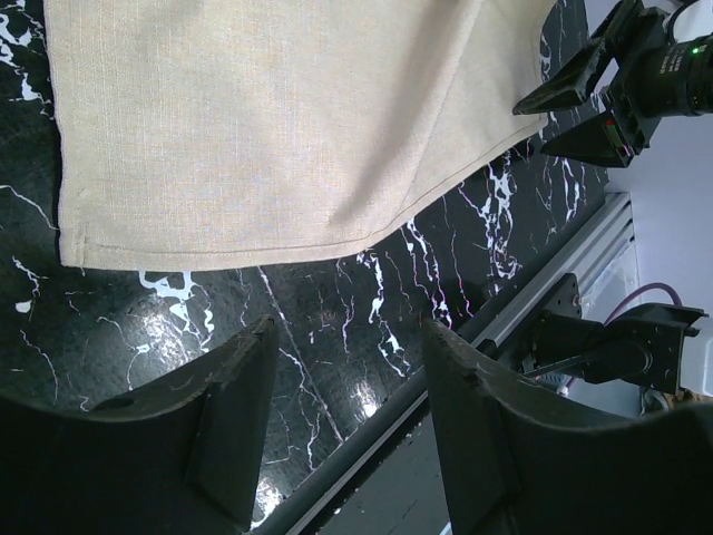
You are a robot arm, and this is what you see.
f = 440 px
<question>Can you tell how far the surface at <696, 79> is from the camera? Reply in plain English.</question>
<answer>From where the picture was taken, the surface at <696, 79> is about 0.326 meters away.</answer>
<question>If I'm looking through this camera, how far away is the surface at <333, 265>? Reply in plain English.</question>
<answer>The surface at <333, 265> has a depth from the camera of 0.312 meters.</answer>
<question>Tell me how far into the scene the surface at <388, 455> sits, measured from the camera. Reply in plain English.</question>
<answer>The photo places the surface at <388, 455> at a depth of 0.360 meters.</answer>
